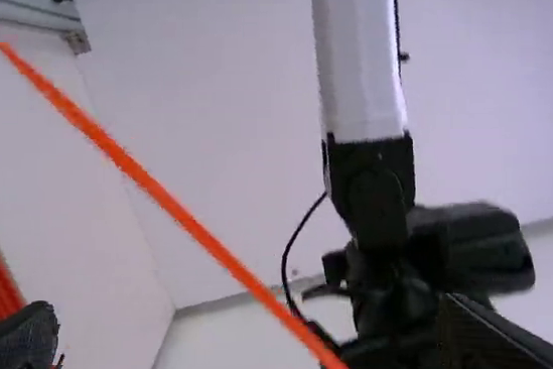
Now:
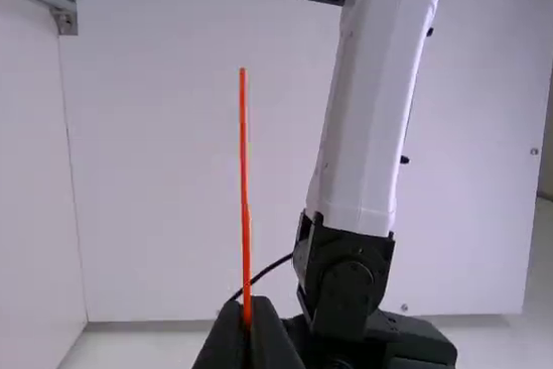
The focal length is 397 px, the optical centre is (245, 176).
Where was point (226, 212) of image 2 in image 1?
[273, 177]
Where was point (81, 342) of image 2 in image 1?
[173, 328]
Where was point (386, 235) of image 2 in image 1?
[401, 134]
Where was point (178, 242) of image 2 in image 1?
[236, 217]
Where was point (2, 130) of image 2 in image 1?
[48, 153]
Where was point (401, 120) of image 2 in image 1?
[384, 19]
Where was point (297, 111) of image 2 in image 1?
[315, 59]
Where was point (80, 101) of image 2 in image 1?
[111, 110]
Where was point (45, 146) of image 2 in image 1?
[92, 159]
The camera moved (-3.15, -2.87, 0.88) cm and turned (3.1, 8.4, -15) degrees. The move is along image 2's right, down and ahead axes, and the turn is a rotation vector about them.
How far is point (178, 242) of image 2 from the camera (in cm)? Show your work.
Same point in image 1: (236, 217)
Lens distortion: small
Without the rotation = (236, 217) rotated by (-3.1, -8.4, 15) degrees = (164, 228)
Parallax in x = 164 − 178 = -14 px
Pixels from centre = 164 − 245 = -81 px
Depth = (focal length × move right − pixels from centre × move ahead) / parallax = (397 × (-3.15) − (-81) × 0.88) / (-14) = (-1250.55 − (-71.28)) / (-14) = -1179.27 / (-14) = 84.2 cm
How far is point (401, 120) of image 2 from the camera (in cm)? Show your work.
Same point in image 1: (384, 19)
Lens distortion: small
Without the rotation = (384, 19) rotated by (-3.1, -8.4, 15) degrees = (351, 81)
Parallax in x = 351 − 401 = -50 px
Pixels from centre = 351 − 245 = 106 px
Depth = (focal length × move right − pixels from centre × move ahead) / parallax = (397 × (-3.15) − 106 × 0.88) / (-50) = (-1250.55 − 93.28) / (-50) = -1343.83 / (-50) = 26.9 cm
